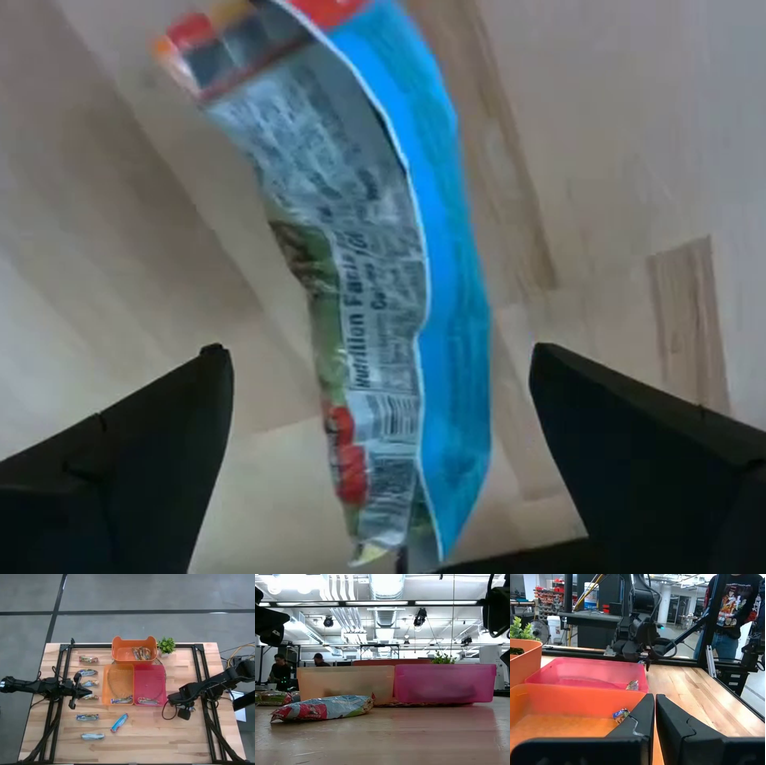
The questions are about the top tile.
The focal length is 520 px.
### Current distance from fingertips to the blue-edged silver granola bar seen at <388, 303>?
approx 2.6 centimeters

